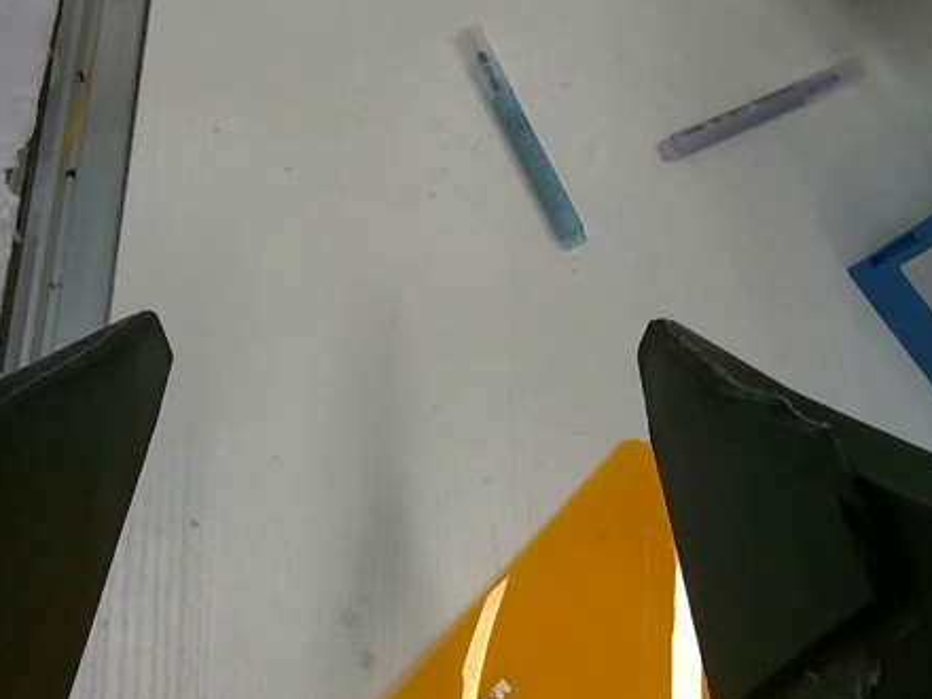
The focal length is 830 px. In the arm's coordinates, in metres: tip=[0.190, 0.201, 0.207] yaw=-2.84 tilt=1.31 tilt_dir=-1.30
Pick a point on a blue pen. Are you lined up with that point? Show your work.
Blue pen: at (551, 193)
Spot straight below the gripper: (358, 491)
Error right in the image ≈ 0.080 m
Error up in the image ≈ 0.130 m
Image right, in the arm's axes = (cos(yaw), sin(yaw)) = (cos(-2.84), sin(-2.84)) = (-0.955, -0.297)
Image up, in the arm's axes = (-sin(yaw), cos(yaw)) = (0.297, -0.955)
Move = error right * image right + error up * image up = 0.080 * (-0.955, -0.297) + 0.130 * (0.297, -0.955) = (-0.038, -0.148) m
Goal = tip + move = (0.190, 0.201) + (-0.038, -0.148) = (0.152, 0.053) m
Length of the move = sqrt((-0.038)^2 + (-0.148)^2) = 0.153 m
Lined up (within 0.02 m)? 0.153 >= 0.02, so no
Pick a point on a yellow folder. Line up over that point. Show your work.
Yellow folder: at (560, 657)
Spot straight below the gripper: (358, 491)
Error right in the image ≈ 0.078 m
Error up in the image ≈ -0.059 m
Image right, in the arm's axes = (cos(yaw), sin(yaw)) = (cos(-2.84), sin(-2.84)) = (-0.955, -0.297)
Image up, in the arm's axes = (-sin(yaw), cos(yaw)) = (0.297, -0.955)
Move = error right * image right + error up * image up = 0.078 * (-0.955, -0.297) + (-0.059) * (0.297, -0.955) = (-0.092, 0.033) m
Goal = tip + move = (0.190, 0.201) + (-0.092, 0.033) = (0.098, 0.234) m
Length of the move = sqrt((-0.092)^2 + 0.033^2) = 0.098 m
Lined up before moving (within 0.02 m)? 0.098 >= 0.02, so no
